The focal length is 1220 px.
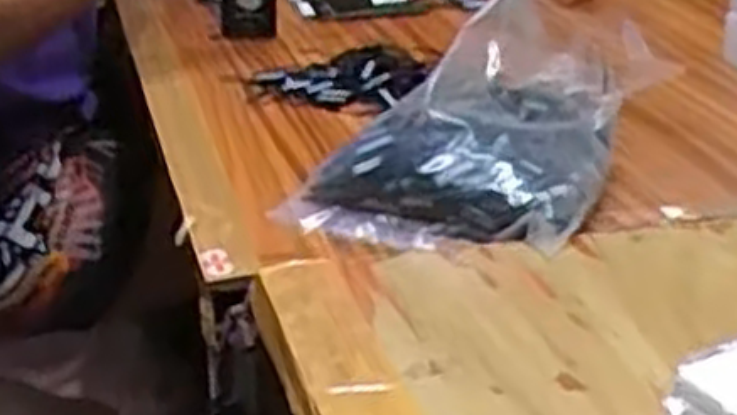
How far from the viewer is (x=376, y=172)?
73.1cm

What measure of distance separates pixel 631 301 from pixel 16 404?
0.69 m

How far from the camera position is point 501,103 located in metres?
0.80

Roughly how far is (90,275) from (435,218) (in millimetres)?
439

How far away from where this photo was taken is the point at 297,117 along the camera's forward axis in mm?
940

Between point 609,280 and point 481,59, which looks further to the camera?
point 481,59

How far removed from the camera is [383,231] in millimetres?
732

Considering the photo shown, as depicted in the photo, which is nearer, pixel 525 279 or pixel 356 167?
pixel 525 279

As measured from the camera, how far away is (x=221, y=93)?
0.99m

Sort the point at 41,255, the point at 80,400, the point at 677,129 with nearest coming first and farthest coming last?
1. the point at 677,129
2. the point at 41,255
3. the point at 80,400

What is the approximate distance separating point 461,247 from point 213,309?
14.5 centimetres

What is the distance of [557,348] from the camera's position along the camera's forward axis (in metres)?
0.60

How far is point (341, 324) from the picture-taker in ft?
1.99

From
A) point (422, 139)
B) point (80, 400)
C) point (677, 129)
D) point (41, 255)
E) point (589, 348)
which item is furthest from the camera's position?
point (80, 400)

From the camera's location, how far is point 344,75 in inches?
37.54

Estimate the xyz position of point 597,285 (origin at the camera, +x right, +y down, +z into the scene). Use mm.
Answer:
(124, 42, 659)

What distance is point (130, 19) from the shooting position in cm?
110.4

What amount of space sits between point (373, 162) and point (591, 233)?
0.451 feet

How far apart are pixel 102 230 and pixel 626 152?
17.80 inches

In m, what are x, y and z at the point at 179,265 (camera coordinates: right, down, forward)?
(-0.159, 0.049, 1.041)

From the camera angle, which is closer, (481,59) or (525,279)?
(525,279)

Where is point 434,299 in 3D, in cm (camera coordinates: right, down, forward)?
(3.5, 4.8, 64.4)

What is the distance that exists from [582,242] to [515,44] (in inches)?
9.09
